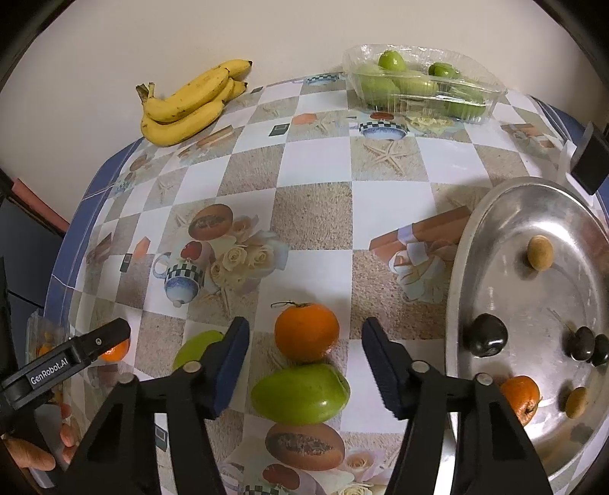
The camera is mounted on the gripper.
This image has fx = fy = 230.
Prompt: dist the point at (x=190, y=347) to the green mango at (x=301, y=393)?
A: 8 centimetres B: 2 centimetres C: 4 centimetres
Response: A

Prompt: I'm checking: the steel tray at (x=472, y=244) further than 20 centimetres from the camera?
A: No B: Yes
Response: A

Prompt: Give me the difference in range between the point at (x=190, y=347) and the green mango at (x=301, y=393), the first being farther. A rough figure will do.
Response: 3 centimetres.

Prompt: What's the distance from my viewpoint to the point at (x=223, y=162)?
A: 47 centimetres B: 24 centimetres
Response: B

Prompt: Looking at this photo, is the point at (x=270, y=241) or the point at (x=296, y=316) farther from where the picture was taken?
A: the point at (x=296, y=316) B: the point at (x=270, y=241)
Response: B

Prompt: Am I right that the point at (x=185, y=184) is closer to the camera than the point at (x=185, y=270), or not?
A: No B: Yes
Response: A

Prompt: distance from camera to the point at (x=227, y=325)?
A: 9 centimetres B: 16 centimetres
Response: B

Prompt: Next, the distance between the steel tray at (x=472, y=244) and the point at (x=227, y=325).
A: 17 centimetres B: 4 centimetres C: 8 centimetres
Response: A

